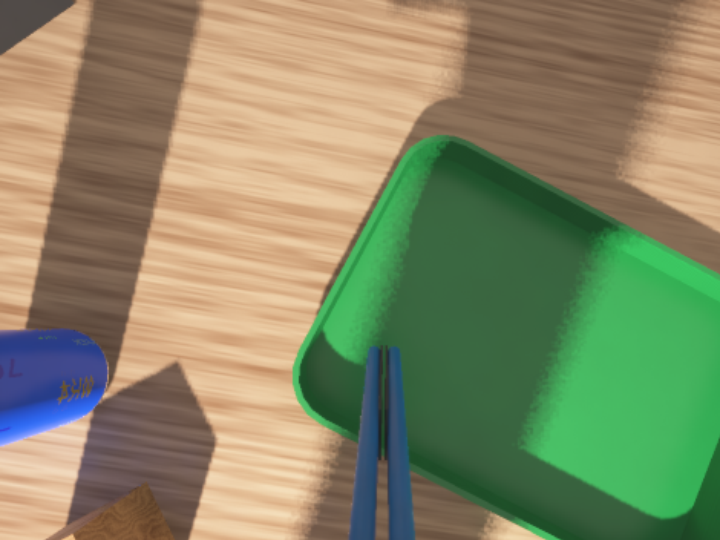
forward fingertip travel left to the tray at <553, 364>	4 centimeters
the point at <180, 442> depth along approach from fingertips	2 centimeters
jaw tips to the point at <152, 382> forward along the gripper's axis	3 centimeters
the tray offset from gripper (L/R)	right 10 centimeters
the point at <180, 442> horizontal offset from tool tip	left 12 centimeters
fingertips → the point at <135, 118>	21 centimeters
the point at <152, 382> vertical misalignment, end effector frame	down 3 centimeters
